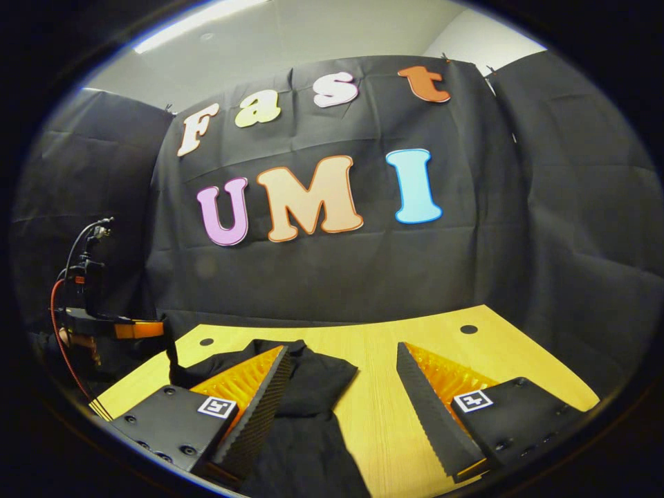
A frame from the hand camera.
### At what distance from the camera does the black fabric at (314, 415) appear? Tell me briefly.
11.4 inches.

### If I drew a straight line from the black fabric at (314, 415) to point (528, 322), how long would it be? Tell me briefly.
Roughly 34.9 inches in a straight line.

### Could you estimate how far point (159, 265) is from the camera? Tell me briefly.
Depth: 34.5 inches.

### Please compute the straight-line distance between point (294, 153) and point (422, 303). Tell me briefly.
Roughly 30.5 inches in a straight line.

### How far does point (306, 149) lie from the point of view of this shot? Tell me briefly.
Roughly 30.9 inches.

